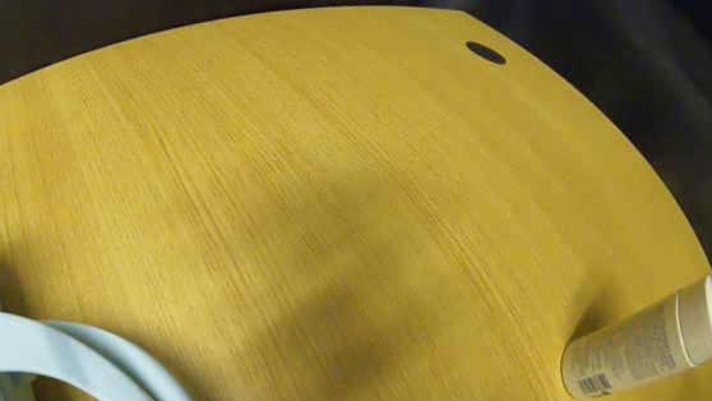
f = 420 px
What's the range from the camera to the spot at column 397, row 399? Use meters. It's about 0.205 m away.
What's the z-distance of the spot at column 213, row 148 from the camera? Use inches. 11.5 in from the camera.
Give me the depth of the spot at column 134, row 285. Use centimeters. Around 20.3 cm.
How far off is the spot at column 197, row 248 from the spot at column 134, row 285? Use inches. About 1.8 in.
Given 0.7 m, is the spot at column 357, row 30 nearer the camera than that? Yes.
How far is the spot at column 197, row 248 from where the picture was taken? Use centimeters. I'd estimate 23.1 cm.
